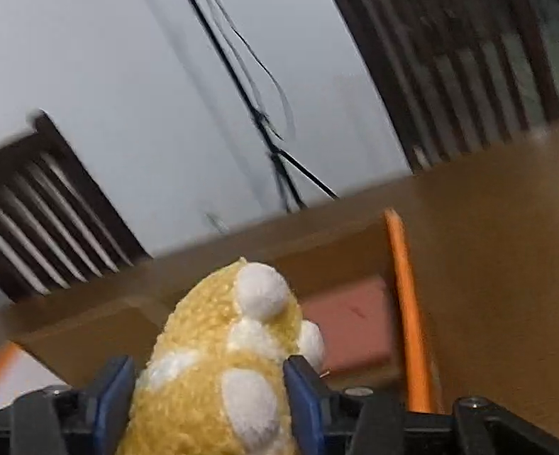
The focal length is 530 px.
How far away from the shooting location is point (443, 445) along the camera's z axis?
9.0 centimetres

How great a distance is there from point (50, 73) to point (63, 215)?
1.367 feet

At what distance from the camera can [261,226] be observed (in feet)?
1.85

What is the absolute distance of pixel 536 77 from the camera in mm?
950

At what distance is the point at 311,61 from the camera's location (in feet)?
5.80

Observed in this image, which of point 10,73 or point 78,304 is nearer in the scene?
point 78,304

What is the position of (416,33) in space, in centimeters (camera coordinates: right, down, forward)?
(30.7, -41.9, 107.2)

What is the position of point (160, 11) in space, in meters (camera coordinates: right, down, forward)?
(-0.408, -0.781, 1.751)

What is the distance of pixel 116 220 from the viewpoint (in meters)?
1.18

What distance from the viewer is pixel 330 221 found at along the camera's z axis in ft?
1.65

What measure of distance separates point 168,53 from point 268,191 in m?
0.65

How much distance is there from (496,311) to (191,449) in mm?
244

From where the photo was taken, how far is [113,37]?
1502 millimetres

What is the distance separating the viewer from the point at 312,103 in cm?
183.7

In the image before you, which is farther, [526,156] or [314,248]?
[526,156]

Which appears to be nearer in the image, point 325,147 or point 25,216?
point 25,216

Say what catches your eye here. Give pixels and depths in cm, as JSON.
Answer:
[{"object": "yellow plush toy", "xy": [214, 412], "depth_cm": 11.3}]

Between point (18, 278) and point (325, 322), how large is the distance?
28.34 inches
